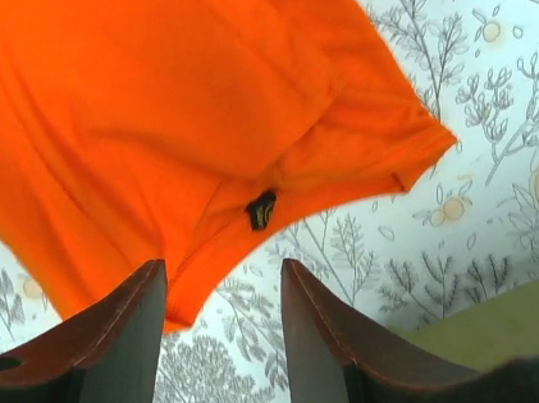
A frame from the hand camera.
1. Estimate how much forward motion is left before the fingertips draw even with the cloth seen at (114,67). [cm] No need to be exact.
12
2. Does the direction the gripper faces take it within 4 cm of the cloth?
nope
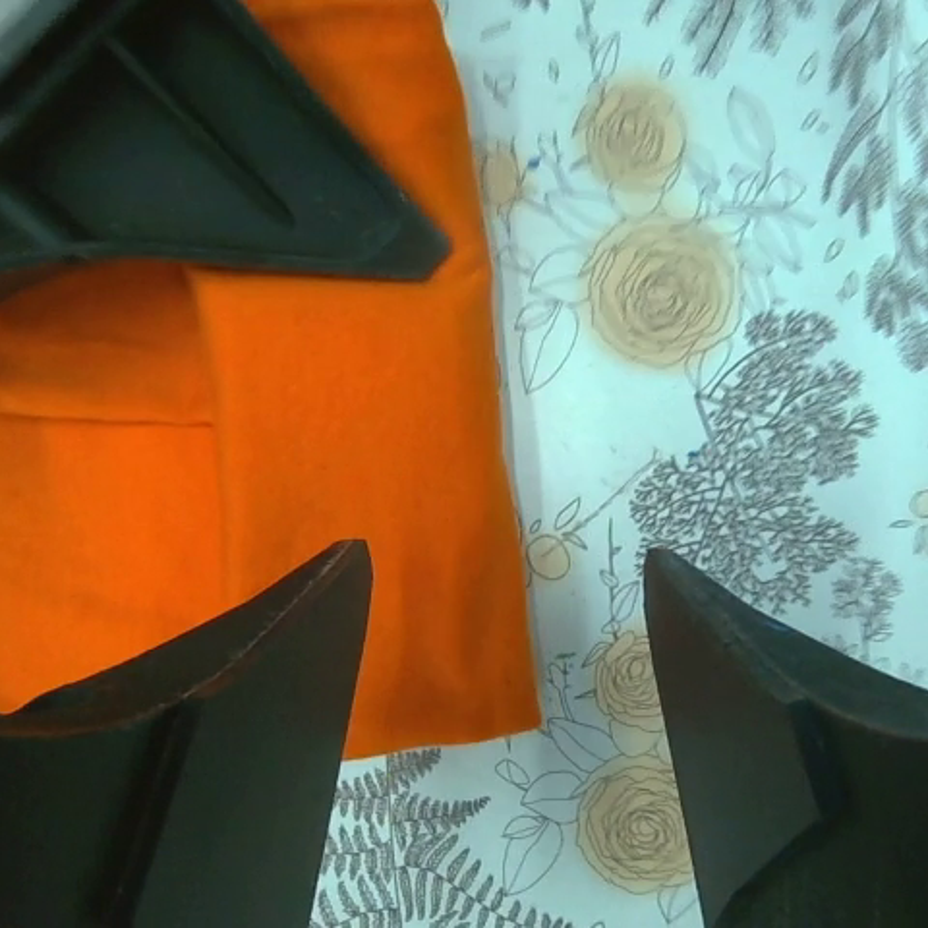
3. Estimate how much forward motion is left before the fingertips draw even with the floral cloth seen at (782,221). [cm] No need to be exact.
10
